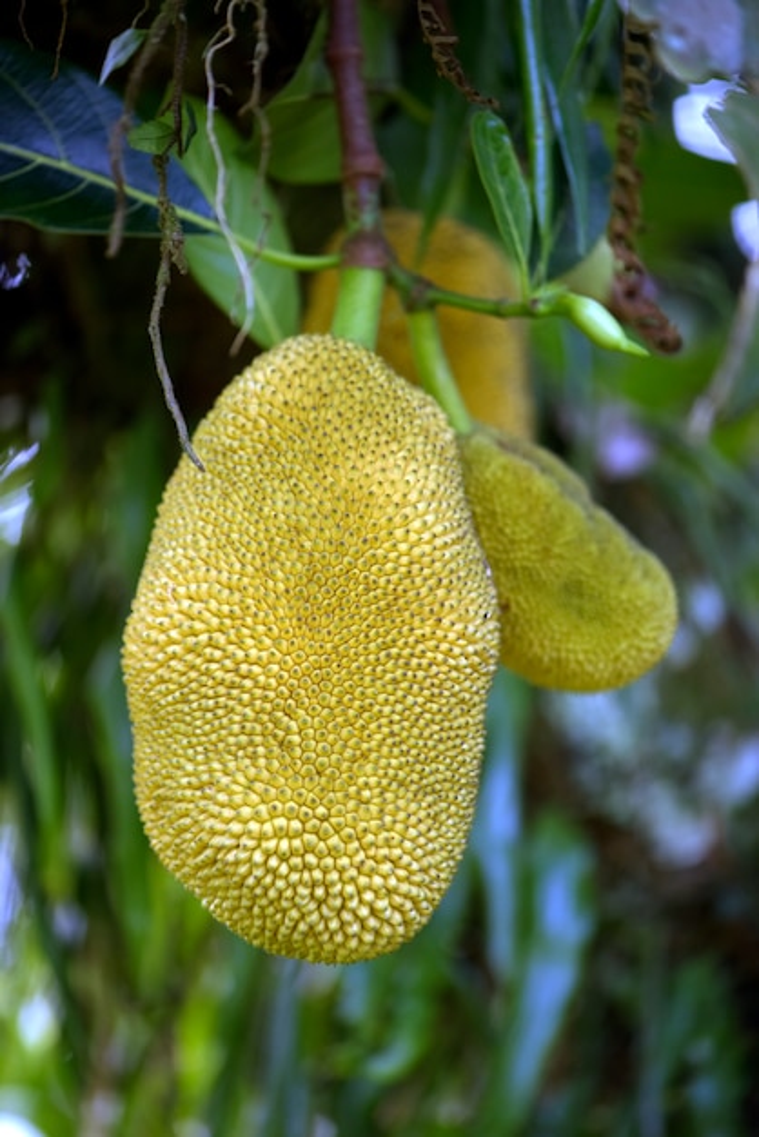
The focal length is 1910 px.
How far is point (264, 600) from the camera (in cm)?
100.5
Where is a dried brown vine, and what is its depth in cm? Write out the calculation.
Location: (627, 198)
Opposite edges: (627, 17), (649, 344)
Size in pixels = √((649 − 627)² + (344 − 17)²) = 328 px
Physical size ≈ 20.5 cm
Depth = focal length × physical size / size in pixels = 1910 × 20.5 / 328 = 119.4 cm
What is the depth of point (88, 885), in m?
1.897
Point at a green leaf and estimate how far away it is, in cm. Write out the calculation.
Location: (543, 965)
Opposite edges: (507, 1136), (565, 820)
Size in pixels = √((565 − 507)² + (1136 − 820)²) = 321 px
Physical size ≈ 31.6 cm
Depth = focal length × physical size / size in pixels = 1910 × 31.6 / 321 = 188.0 cm
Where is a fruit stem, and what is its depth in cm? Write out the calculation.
Location: (436, 367)
Opposite edges: (414, 311), (462, 433)
Size in pixels = √((462 − 414)² + (433 − 311)²) = 131 px
Physical size ≈ 8.2 cm
Depth = focal length × physical size / size in pixels = 1910 × 8.2 / 131 = 119.6 cm
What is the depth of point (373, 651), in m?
1.012
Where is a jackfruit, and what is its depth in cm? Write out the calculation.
Location: (315, 658)
Opposite edges: (304, 958), (320, 336)
Size in pixels = √((320 − 304)² + (958 − 336)²) = 622 px
Physical size ≈ 33.0 cm
Depth = focal length × physical size / size in pixels = 1910 × 33.0 / 622 = 101.3 cm
